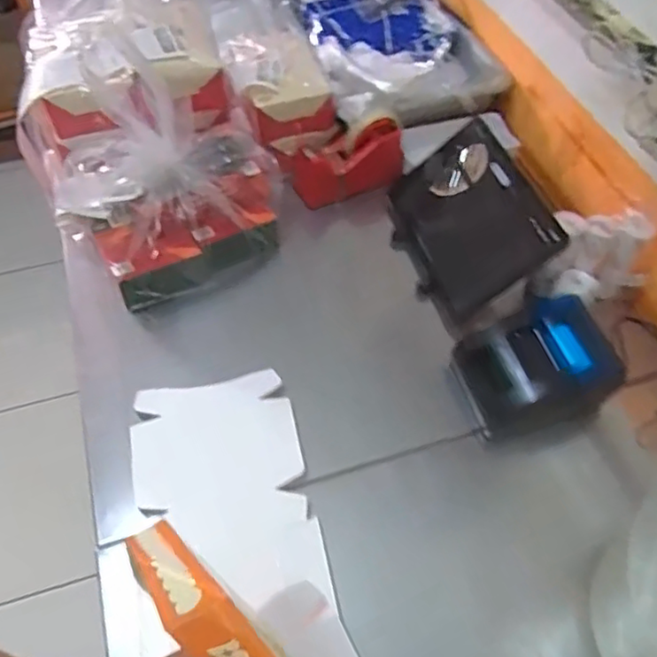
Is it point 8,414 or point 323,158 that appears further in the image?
point 8,414

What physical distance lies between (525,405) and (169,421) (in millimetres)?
390

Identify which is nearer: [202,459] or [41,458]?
[202,459]

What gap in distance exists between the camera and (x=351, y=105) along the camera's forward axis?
893 mm

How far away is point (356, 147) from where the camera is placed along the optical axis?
86.9 cm

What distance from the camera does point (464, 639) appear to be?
0.871m

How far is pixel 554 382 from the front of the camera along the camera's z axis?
65.4 cm

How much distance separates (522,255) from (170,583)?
586 mm

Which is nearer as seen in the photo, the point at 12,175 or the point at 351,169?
the point at 351,169

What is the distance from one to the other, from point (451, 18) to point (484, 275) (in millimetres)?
521

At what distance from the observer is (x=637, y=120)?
637 millimetres

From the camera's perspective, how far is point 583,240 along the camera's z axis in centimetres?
73.9

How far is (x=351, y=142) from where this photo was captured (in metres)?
0.865

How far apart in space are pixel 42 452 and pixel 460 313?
4.403 ft

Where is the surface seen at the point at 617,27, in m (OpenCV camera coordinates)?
(0.329, -0.343, 0.708)

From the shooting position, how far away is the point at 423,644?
0.891 meters

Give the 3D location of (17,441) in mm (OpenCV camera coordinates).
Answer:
(-827, 300, 1652)

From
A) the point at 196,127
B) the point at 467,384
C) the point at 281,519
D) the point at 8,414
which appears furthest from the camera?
the point at 8,414

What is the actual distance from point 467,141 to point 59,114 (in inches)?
20.57

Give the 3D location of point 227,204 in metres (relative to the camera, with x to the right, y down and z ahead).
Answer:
(-0.130, -0.158, 0.796)

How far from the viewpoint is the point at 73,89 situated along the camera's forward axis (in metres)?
0.761

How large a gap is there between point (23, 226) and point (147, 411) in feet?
5.289

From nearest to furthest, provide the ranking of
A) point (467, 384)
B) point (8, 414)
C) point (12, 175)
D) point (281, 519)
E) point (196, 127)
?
1. point (281, 519)
2. point (467, 384)
3. point (196, 127)
4. point (8, 414)
5. point (12, 175)
